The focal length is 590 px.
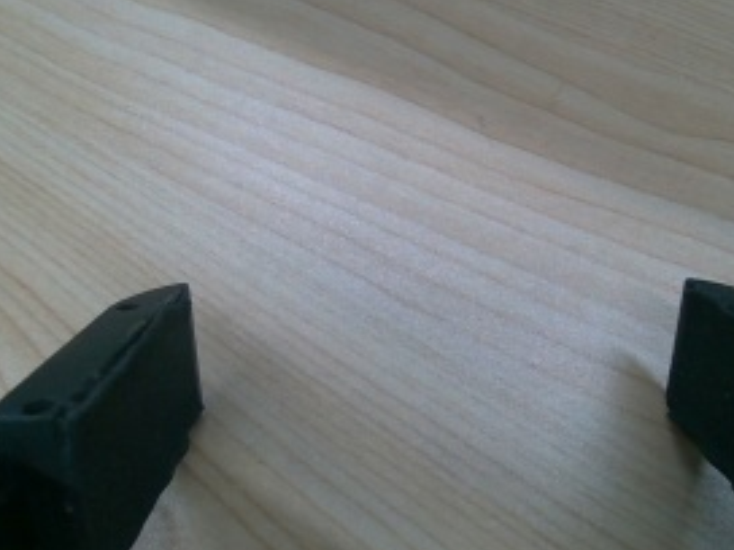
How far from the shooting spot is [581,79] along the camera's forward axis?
14.2cm

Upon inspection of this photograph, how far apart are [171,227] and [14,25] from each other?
80mm

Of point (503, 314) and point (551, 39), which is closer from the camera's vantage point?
point (503, 314)

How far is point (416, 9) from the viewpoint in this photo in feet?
0.50

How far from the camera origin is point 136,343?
0.07 meters

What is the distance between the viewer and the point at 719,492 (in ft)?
0.32

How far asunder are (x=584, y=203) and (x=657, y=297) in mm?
25

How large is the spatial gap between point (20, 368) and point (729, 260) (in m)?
0.14

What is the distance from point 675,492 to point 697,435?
0.045 feet

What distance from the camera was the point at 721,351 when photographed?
0.08 meters

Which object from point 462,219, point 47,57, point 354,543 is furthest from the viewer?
point 47,57

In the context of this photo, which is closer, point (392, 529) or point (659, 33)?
point (392, 529)

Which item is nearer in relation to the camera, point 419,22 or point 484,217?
point 484,217

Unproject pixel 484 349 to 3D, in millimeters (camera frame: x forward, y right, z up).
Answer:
(111, 22, -14)

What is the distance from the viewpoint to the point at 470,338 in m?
0.11

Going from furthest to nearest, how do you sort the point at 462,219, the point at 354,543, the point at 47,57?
1. the point at 47,57
2. the point at 462,219
3. the point at 354,543

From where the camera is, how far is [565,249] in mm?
120

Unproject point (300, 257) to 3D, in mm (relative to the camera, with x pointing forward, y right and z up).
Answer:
(120, -13, 4)

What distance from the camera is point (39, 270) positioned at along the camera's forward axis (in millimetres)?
120

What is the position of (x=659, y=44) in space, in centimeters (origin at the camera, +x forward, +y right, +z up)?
(14.7, 7.5, 5.9)

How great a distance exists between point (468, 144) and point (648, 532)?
0.09 metres

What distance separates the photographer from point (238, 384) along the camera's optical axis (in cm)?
10.9
